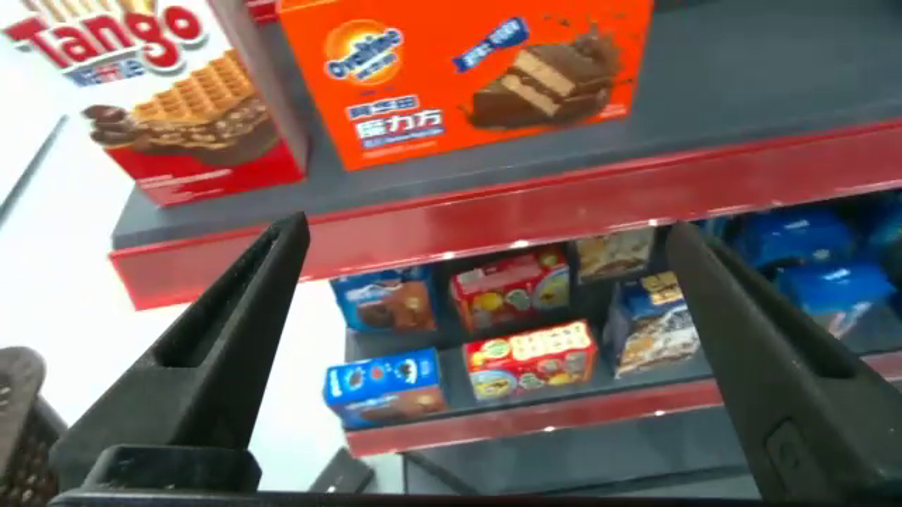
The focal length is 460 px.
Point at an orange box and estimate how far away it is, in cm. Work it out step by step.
Location: (496, 71)
Edges: (307, 85), (636, 85)
Size in the image = 636 - 307 = 329 px
True size ~ 16.8 cm
Depth = focal length * true size / size in the image = 460 * 16.8 / 329 = 23.5 cm
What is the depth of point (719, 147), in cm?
24.5
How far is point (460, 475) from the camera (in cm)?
92.3
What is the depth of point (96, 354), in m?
1.343
